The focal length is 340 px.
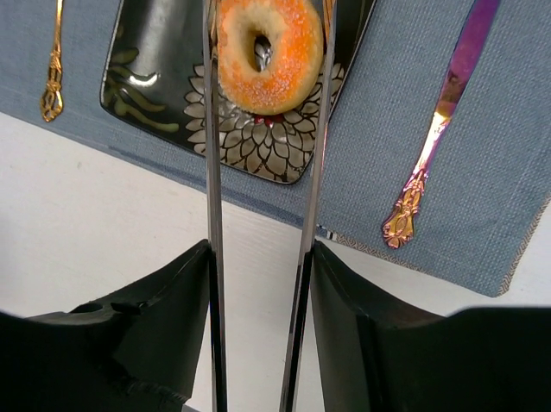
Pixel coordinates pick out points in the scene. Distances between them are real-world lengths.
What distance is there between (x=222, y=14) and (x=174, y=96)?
80 millimetres

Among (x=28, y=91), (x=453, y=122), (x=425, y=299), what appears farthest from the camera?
(x=28, y=91)

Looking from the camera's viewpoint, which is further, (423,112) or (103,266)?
(103,266)

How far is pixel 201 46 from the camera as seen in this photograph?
0.283m

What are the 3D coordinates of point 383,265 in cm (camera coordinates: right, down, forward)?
(9.1, 5.1, 28.6)

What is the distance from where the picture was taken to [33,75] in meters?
0.325

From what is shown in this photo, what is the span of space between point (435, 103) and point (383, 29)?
0.226ft

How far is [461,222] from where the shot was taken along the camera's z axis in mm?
266

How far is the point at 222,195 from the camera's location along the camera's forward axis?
30.4 centimetres

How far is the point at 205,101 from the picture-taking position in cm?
28.5

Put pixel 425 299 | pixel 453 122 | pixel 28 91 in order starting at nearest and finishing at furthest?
pixel 453 122 < pixel 425 299 < pixel 28 91

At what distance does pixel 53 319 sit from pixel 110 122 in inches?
11.37

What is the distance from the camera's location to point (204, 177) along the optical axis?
0.302 m

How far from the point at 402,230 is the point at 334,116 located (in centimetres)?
10.8

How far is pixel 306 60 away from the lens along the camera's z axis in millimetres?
237

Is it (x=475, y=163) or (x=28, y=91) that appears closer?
(x=475, y=163)

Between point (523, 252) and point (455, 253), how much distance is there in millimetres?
50

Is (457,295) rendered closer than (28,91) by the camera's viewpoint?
Yes

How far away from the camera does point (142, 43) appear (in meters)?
0.284

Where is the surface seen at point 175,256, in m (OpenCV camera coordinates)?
(-0.096, 0.049, 0.325)

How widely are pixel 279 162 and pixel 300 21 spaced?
10.1 centimetres

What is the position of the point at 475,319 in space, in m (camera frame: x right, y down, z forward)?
(0.020, 0.011, 0.033)

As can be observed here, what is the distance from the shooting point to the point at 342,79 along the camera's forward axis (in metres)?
0.249
